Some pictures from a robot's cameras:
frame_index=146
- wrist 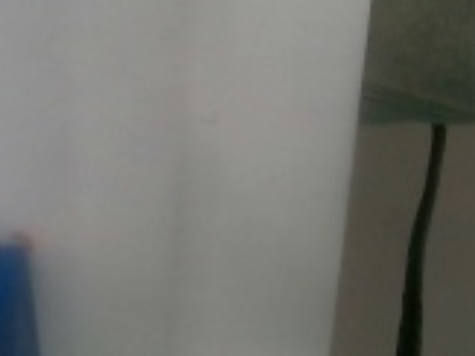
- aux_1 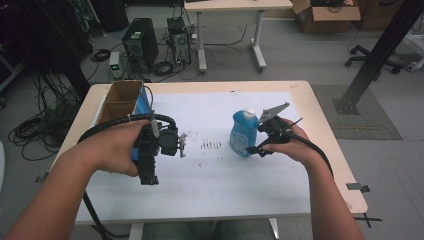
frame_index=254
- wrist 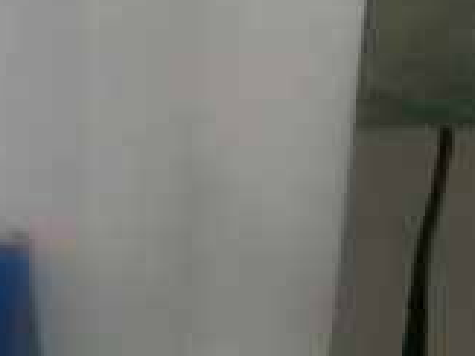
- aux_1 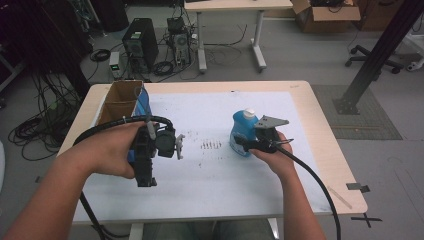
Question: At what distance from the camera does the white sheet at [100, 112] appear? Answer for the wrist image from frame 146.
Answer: It's roughly 10.2 in from the lens.

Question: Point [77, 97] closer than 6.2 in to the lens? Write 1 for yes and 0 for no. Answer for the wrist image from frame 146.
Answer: 0

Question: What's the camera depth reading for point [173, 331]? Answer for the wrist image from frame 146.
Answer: Depth: 12.0 in.

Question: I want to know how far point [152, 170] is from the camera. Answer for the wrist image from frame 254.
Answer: I'd say 10.8 in.

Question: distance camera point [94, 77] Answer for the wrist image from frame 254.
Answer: I'd say 10.1 in.

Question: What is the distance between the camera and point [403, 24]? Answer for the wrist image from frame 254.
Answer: I'd estimate 14.9 in.

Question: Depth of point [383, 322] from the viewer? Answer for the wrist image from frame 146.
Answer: 45.3 in or so.

